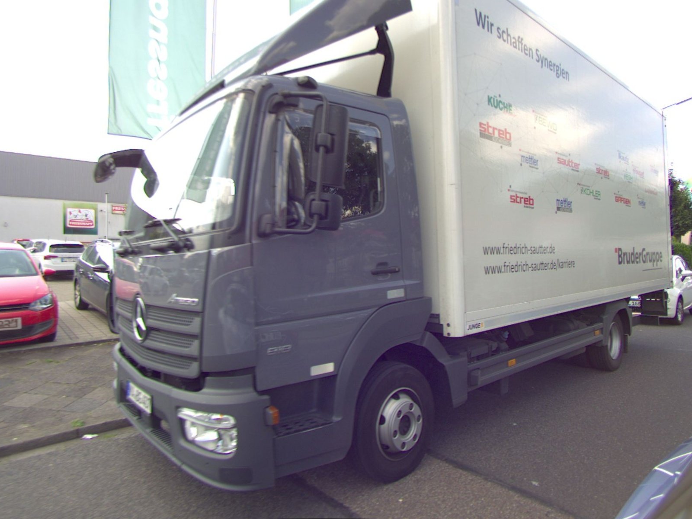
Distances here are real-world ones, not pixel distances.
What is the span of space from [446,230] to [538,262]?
1.28 m

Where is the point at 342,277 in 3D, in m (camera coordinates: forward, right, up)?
(2.53, -0.02, -0.10)

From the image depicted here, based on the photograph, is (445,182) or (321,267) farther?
(445,182)

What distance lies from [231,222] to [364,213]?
34.6 inches

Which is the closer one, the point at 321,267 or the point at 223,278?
the point at 223,278

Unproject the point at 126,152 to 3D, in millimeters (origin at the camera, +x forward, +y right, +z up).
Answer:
(3553, -1874, 878)

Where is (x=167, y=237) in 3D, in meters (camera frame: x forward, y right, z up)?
(2.47, -1.05, 0.12)

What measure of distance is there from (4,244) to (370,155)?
6769 mm

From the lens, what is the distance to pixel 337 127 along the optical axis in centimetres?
231

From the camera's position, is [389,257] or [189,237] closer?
[189,237]

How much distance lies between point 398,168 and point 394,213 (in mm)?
302

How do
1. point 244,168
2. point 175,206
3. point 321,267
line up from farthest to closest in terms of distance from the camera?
point 175,206 > point 321,267 > point 244,168

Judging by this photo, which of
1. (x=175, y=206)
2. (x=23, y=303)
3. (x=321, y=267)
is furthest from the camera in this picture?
(x=23, y=303)

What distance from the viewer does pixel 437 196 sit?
126 inches

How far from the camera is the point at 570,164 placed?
4466 millimetres

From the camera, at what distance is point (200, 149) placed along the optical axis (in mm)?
4067

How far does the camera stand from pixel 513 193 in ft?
12.0

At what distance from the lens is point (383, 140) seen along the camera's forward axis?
289 cm

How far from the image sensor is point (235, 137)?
3.11 meters

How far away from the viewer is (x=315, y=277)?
2.41 metres

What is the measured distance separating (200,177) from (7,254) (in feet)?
17.6

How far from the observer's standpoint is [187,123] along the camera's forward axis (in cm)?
283

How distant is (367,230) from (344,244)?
22cm
